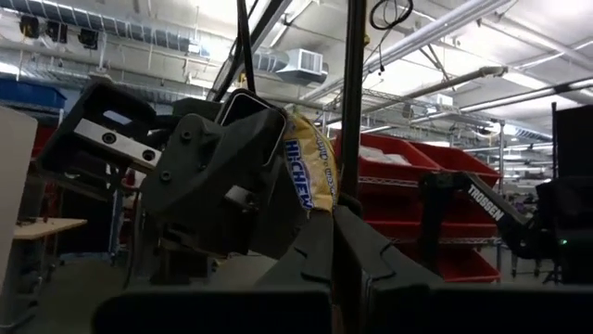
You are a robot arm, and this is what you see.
the camera and the surface at x=569, y=47 less than 800 cm apart? Reply YES or NO.
=> YES
how far away is the surface at x=127, y=59 from the surface at x=62, y=274
No need to be exact.
=> 272 cm
Determine whether the surface at x=485, y=154 or the surface at x=457, y=275 is closer to the camera.
=> The surface at x=457, y=275
What is the Euclidean distance between the surface at x=457, y=275 and the surface at x=569, y=47? No need to be exact.
=> 293 cm
Pick the nearer of the surface at x=17, y=160 and the surface at x=451, y=267.
=> The surface at x=17, y=160
